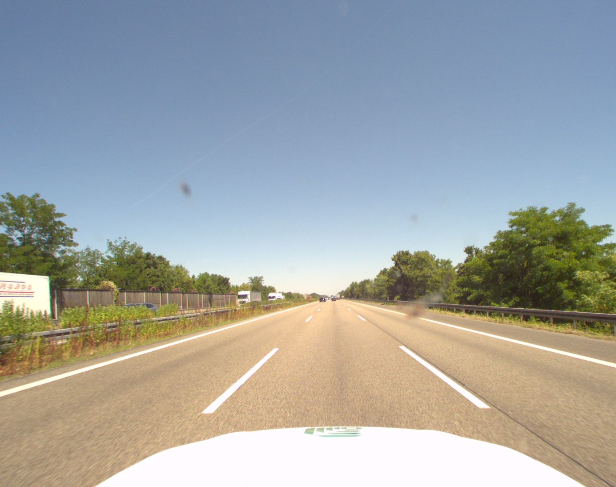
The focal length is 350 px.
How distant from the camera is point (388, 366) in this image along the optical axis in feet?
24.0

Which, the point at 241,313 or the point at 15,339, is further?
the point at 241,313

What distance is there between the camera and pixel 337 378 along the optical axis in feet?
20.3

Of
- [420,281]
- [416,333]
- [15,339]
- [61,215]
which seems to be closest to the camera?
[15,339]

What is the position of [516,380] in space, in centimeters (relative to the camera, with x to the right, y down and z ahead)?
(362, 234, 568)

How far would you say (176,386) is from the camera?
242 inches

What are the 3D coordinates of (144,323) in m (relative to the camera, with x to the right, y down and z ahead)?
(-7.01, 3.45, 15.32)

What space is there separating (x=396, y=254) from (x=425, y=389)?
187 ft

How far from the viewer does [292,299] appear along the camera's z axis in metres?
74.1

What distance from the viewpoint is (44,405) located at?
17.1 feet

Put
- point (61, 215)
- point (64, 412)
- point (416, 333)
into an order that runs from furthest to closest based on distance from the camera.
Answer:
point (61, 215) > point (416, 333) > point (64, 412)

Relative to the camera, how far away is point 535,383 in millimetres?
5503

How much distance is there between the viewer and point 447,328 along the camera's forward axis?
15396 millimetres

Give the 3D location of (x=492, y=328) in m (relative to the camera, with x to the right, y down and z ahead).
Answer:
(8.16, 3.69, 14.75)

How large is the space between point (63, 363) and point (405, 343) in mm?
9351

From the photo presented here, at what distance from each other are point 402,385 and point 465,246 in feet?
116

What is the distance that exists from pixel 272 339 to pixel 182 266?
70176 mm

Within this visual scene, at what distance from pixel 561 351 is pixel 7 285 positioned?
2885 centimetres

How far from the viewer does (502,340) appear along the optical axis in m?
11.0

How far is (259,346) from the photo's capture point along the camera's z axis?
36.5ft

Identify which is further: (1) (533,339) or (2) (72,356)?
(1) (533,339)

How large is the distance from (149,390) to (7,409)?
6.06 ft

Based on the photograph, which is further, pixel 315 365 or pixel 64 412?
pixel 315 365
